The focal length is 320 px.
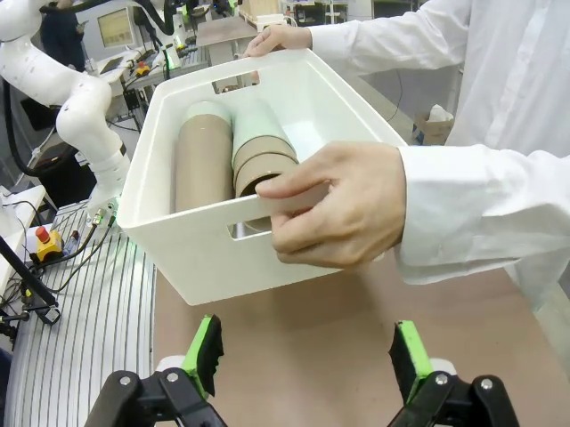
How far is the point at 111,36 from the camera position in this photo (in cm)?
246.6

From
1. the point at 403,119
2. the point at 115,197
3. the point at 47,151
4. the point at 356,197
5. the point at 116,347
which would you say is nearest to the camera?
the point at 356,197

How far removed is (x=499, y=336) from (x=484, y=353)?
4.0 cm

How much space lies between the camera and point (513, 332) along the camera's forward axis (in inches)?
15.11

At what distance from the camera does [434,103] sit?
2.791 m

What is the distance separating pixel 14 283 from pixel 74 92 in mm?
573

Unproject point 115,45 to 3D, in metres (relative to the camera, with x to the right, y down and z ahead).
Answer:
(-1.713, -1.813, 2.533)

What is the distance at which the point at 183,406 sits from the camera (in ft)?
0.259

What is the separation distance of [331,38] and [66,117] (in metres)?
0.589

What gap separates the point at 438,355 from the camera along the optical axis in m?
0.387

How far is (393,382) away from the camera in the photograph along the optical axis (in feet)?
1.220

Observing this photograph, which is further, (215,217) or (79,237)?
(79,237)

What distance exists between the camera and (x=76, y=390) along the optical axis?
508mm

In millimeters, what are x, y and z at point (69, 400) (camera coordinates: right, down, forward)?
(-458, 373, 490)

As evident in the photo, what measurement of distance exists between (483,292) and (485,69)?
364 mm

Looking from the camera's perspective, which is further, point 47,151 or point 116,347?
point 47,151

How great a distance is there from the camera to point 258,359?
1.372 feet
